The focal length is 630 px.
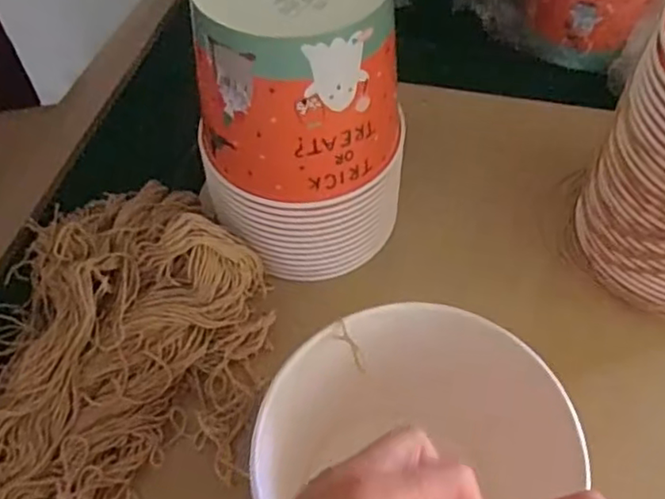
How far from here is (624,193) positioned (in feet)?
1.539

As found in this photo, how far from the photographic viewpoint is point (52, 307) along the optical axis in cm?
47.4

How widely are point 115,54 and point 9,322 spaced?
12.96 inches

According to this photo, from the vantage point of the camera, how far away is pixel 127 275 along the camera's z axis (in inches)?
18.60

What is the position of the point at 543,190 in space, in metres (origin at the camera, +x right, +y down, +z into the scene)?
(0.196, -0.055, 0.579)

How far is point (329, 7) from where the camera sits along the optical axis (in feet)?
1.283

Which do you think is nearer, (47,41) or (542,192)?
(542,192)

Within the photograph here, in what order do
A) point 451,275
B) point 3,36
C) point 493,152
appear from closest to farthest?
point 451,275, point 493,152, point 3,36

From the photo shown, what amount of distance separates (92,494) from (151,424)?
0.055 m

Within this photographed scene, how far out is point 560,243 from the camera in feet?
1.798

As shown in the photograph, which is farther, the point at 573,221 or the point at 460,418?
the point at 573,221

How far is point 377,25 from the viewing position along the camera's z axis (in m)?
0.384

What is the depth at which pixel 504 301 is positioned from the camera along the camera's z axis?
21.10 inches

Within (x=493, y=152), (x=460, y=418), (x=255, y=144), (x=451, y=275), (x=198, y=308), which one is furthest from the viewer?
(x=493, y=152)

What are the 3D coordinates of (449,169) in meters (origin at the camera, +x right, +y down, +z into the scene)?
(0.112, -0.076, 0.595)

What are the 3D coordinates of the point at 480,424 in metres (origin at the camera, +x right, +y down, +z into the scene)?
(0.078, 0.091, 0.334)

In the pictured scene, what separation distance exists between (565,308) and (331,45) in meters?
0.305

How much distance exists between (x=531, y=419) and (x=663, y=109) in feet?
0.753

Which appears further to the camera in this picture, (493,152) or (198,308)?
(493,152)

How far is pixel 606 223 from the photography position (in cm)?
50.4

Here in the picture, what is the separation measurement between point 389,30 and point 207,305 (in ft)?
0.755

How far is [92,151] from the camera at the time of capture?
63.6cm

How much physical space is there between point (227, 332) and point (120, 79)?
347 millimetres
